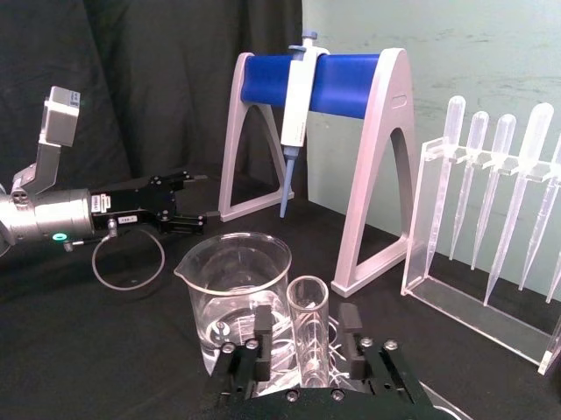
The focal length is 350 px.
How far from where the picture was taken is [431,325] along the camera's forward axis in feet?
1.23

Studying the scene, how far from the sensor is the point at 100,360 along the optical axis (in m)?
0.35

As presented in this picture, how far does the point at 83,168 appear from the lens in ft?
2.49

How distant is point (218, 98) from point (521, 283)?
76.4cm

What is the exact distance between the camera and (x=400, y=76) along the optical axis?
14.02 inches

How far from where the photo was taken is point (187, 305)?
42.0cm

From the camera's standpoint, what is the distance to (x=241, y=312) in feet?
0.87

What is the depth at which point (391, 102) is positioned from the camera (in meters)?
0.36

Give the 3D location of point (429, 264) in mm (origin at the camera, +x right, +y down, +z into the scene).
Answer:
(179, 65, 412)

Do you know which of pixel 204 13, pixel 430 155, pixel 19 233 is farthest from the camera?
pixel 204 13

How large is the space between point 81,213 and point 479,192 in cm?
70.8

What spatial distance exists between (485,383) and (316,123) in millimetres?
793

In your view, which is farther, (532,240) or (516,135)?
(516,135)

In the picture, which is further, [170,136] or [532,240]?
[170,136]

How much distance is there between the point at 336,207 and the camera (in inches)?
40.71

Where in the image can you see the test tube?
(308, 334)

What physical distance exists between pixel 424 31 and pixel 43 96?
77.0 cm

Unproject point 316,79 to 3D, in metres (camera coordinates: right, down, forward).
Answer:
(0.046, -0.165, 0.430)
